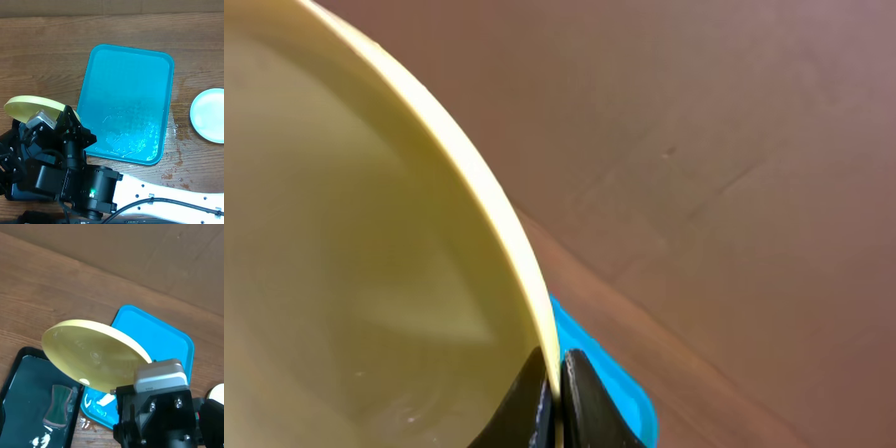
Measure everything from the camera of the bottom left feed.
How far should the end effector advance along its axis to be level with the dark sponge at x=58, y=404?
A: 49.4 centimetres
B: 31.0 centimetres
B
Which side of the fingers is the dark sponge at x=58, y=404 on, and how far over?
A: right: 11.2 centimetres
B: left: 11.2 centimetres
B
